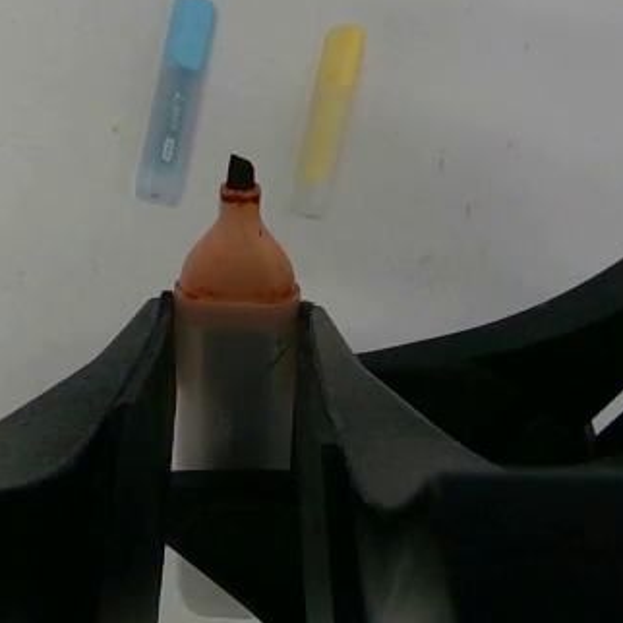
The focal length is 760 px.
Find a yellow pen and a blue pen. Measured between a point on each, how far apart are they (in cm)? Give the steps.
Yellow pen: pixel (345, 41), depth ≈ 45.9 cm
Blue pen: pixel (178, 97), depth ≈ 41.2 cm
Offset across the image ≈ 10.4 cm
Depth offset = 45.9 - 41.2 = 4.7 cm
Total distance = √(offset across the image² + depth offset²) = √(10.4² + 4.7²) = 11.4 cm
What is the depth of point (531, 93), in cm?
53.7
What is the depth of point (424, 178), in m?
0.491
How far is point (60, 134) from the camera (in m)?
0.395
